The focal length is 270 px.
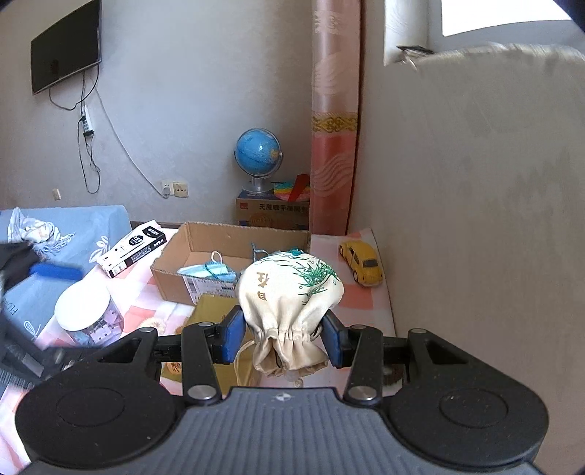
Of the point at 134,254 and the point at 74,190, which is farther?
the point at 74,190

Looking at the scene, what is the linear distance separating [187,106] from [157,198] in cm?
58.5

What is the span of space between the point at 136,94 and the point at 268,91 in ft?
2.374

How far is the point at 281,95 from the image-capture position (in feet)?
3.625

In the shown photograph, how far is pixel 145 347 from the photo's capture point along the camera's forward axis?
7.2cm

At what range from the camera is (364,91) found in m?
0.690

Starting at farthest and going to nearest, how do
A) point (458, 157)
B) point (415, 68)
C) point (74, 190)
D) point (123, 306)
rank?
point (74, 190), point (123, 306), point (415, 68), point (458, 157)

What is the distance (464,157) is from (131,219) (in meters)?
1.814

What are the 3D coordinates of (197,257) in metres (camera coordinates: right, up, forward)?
(-0.159, -0.012, 0.491)

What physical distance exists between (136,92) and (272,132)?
785mm

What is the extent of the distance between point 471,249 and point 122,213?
106.4 centimetres

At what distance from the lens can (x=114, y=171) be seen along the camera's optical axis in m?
1.393

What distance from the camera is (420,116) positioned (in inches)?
11.73

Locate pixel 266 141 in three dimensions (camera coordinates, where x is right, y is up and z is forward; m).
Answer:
(-0.071, 0.452, 1.072)

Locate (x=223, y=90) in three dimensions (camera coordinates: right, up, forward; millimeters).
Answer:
(-282, 755, 1108)

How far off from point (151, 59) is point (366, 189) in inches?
48.82

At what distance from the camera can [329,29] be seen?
0.600m

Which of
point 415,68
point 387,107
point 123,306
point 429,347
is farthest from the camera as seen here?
point 387,107

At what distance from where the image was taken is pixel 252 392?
0.057 m

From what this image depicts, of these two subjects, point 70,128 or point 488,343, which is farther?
point 70,128

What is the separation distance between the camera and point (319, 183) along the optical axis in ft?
2.921

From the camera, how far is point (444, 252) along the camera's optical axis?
0.242m

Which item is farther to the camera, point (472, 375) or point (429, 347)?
point (429, 347)
